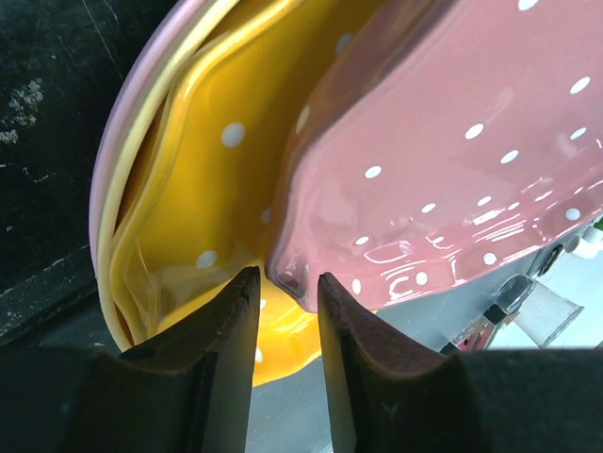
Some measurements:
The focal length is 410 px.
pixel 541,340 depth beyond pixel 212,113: 499 mm
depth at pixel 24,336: 157 mm
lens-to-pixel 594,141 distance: 177 mm
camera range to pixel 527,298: 641 mm
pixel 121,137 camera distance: 88 mm
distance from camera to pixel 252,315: 124 mm
